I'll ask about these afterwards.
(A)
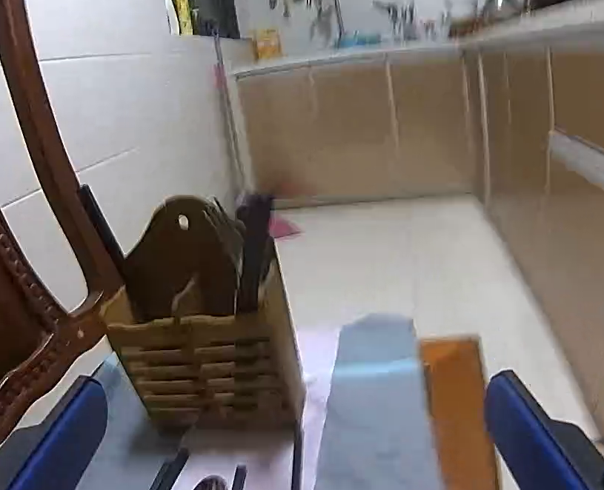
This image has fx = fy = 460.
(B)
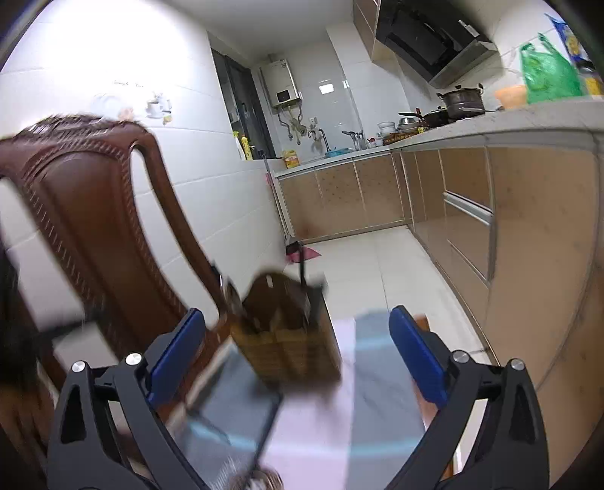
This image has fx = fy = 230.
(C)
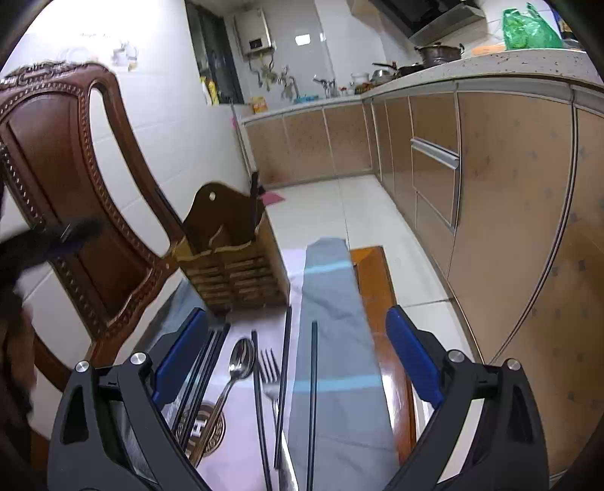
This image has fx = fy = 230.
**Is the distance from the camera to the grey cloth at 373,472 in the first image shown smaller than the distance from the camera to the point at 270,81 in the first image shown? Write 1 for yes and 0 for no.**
1

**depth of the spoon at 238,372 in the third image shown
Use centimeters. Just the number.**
26.7

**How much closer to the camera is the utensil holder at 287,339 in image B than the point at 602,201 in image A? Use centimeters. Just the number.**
39.2

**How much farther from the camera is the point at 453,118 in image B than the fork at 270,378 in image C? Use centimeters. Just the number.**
67.2

